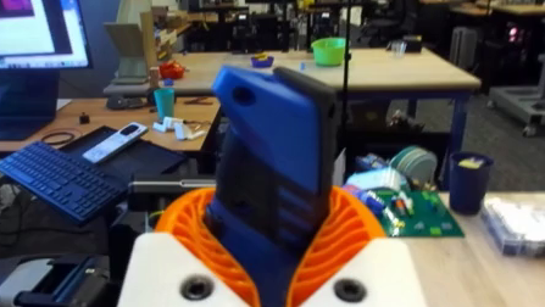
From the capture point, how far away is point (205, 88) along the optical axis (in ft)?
6.329

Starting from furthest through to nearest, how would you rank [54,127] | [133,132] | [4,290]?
[54,127], [133,132], [4,290]

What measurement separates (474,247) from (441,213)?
0.355ft

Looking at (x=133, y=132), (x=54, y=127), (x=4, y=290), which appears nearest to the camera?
(x=4, y=290)

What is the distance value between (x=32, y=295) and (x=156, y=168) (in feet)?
2.464

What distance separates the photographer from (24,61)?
1694mm

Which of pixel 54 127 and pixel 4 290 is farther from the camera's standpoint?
pixel 54 127

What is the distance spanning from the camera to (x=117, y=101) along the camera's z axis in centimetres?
183.7

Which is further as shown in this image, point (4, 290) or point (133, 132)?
point (133, 132)

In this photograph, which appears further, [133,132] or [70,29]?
[70,29]

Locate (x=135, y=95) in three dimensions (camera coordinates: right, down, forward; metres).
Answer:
(-0.581, -0.246, 1.888)

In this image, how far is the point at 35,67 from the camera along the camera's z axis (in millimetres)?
1699

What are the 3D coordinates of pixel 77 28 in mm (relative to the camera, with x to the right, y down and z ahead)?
(-721, -462, 1639)

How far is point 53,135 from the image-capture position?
5.001 feet

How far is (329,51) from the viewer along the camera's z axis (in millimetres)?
2163

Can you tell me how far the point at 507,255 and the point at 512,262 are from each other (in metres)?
0.019

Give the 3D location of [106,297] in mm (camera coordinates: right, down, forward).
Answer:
(-139, 121, 367)

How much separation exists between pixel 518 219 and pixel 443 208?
12.9 centimetres

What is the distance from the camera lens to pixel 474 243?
73.9cm

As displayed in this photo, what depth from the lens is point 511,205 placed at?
2.615 ft

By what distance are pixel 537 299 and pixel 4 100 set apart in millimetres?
1861

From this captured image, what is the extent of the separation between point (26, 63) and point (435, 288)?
5.487ft

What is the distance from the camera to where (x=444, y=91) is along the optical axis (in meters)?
1.875
